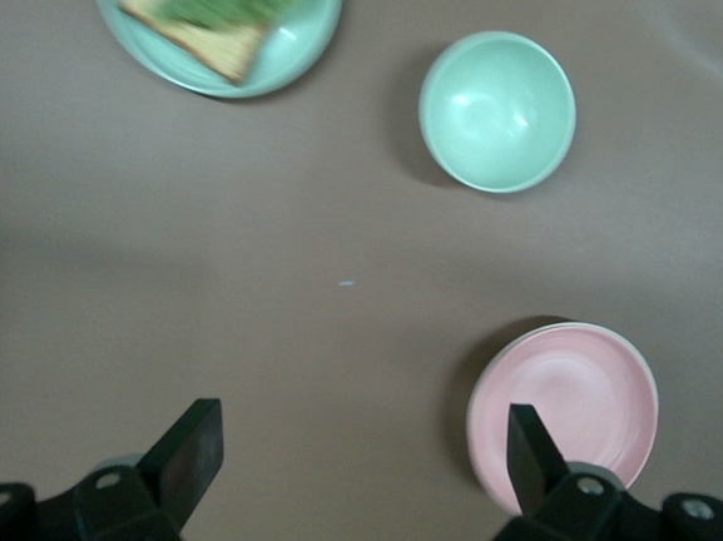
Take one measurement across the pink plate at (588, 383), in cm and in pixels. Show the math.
Physical size: about 19.9 cm
Edges: (467, 435), (656, 389)
Apparent size = sqrt((656 - 467)^2 + (435 - 389)^2) = 195 px
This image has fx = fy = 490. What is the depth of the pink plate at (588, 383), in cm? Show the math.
Depth = focal length * physical size / apparent size = 490 * 19.9 / 195 = 50.0 cm
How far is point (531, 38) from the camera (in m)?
0.467
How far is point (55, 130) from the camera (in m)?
0.433
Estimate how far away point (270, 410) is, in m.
0.479
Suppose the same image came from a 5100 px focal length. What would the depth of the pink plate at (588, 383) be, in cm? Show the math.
Depth = focal length * physical size / apparent size = 5100 * 19.9 / 195 = 520.5 cm
